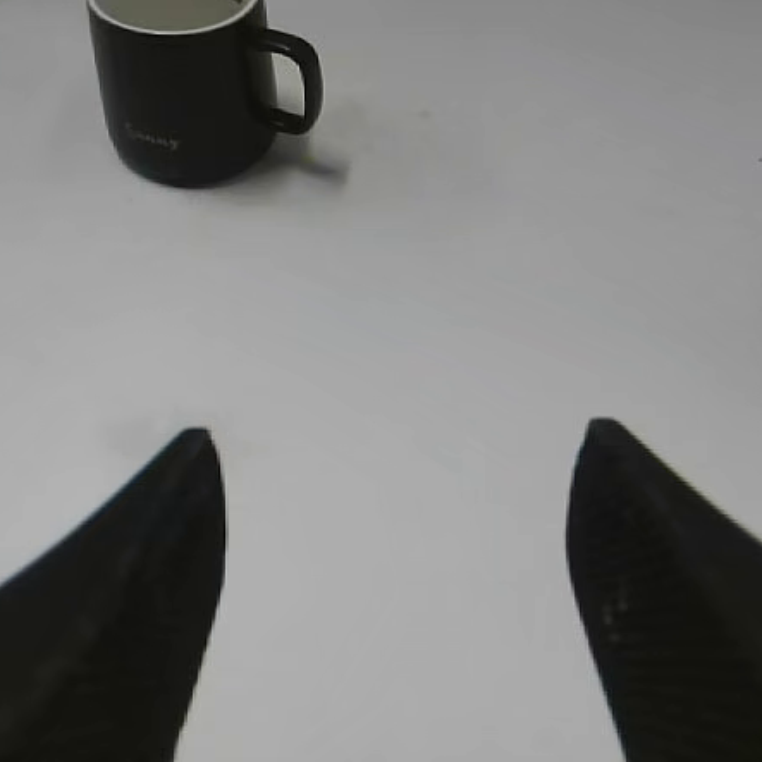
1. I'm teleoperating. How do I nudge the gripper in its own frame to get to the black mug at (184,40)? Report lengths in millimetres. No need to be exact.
left: 91, then up: 30, then forward: 295
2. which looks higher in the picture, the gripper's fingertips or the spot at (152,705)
the gripper's fingertips
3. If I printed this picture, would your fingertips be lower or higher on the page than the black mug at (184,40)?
lower
